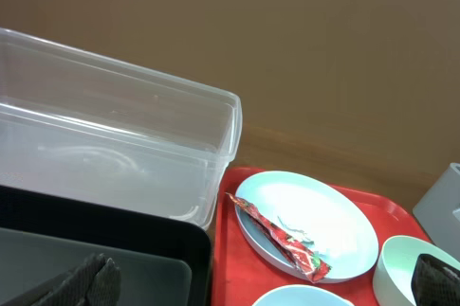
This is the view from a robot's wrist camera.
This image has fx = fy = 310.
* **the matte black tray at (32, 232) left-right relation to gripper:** Left.
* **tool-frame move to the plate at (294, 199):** Right 39 millimetres; down 164 millimetres; forward 293 millimetres.
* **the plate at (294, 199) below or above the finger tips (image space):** Above.
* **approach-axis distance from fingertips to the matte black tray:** 142 millimetres.
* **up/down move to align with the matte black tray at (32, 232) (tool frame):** Down 101 millimetres.
